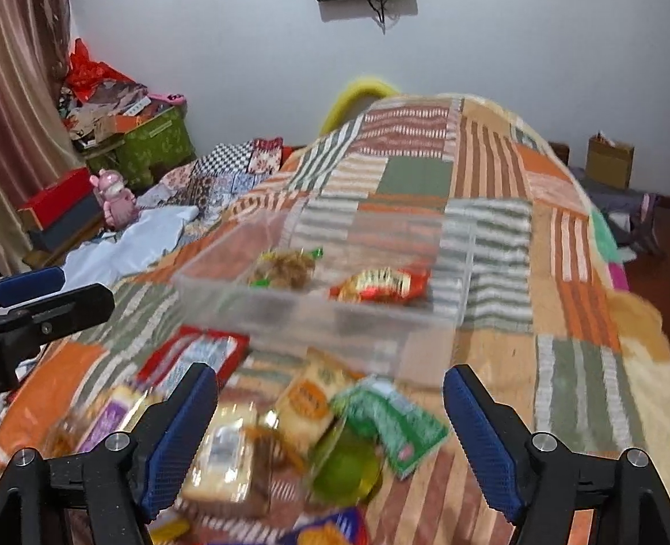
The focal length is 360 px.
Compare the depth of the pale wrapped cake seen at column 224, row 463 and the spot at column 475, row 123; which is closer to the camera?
pale wrapped cake seen at column 224, row 463
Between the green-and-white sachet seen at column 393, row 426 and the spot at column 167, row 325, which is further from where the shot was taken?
spot at column 167, row 325
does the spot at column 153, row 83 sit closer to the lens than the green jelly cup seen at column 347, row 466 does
No
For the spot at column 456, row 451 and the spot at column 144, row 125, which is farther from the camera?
spot at column 144, row 125
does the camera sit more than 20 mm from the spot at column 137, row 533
Yes
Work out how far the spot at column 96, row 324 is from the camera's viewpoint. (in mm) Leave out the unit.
135
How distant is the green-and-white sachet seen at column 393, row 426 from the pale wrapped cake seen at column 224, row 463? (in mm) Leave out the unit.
113
